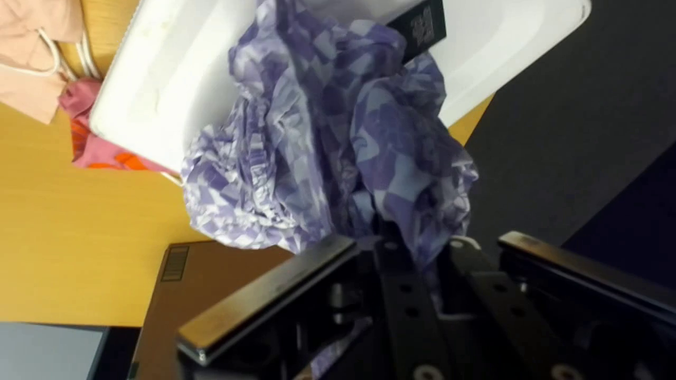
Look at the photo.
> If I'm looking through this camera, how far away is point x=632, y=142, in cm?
~157.9 cm
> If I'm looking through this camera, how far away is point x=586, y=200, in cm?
~183.1 cm
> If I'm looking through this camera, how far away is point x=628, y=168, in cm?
~168.4 cm
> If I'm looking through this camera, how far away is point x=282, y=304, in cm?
~9.8 cm
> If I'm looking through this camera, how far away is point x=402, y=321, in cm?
~8.6 cm
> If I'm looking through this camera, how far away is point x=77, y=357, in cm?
~129.2 cm
